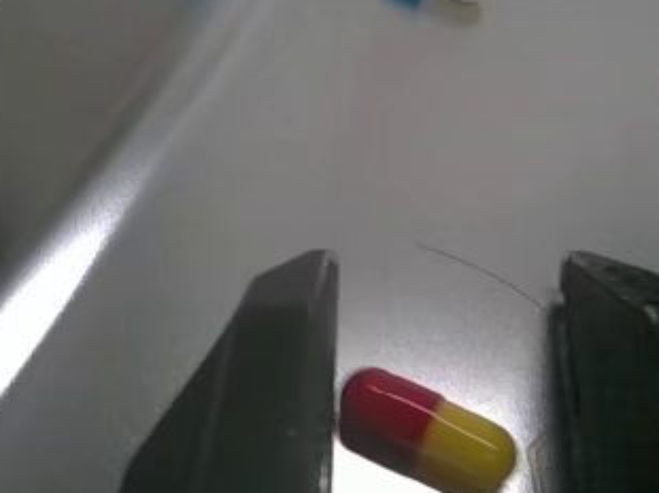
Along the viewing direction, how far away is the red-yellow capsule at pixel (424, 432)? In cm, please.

Close to 8.9 cm.

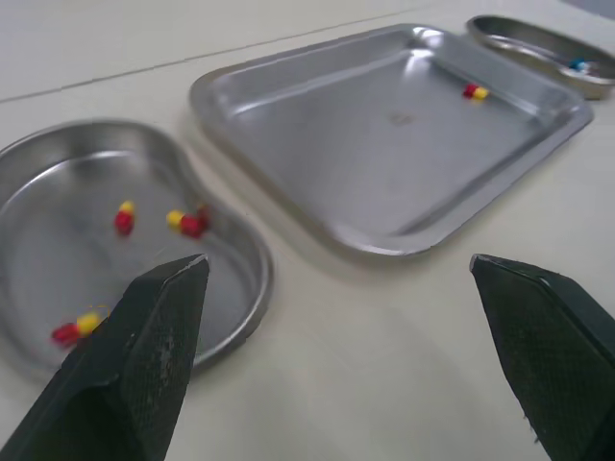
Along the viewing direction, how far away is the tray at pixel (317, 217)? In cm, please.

Close to 19.3 cm.

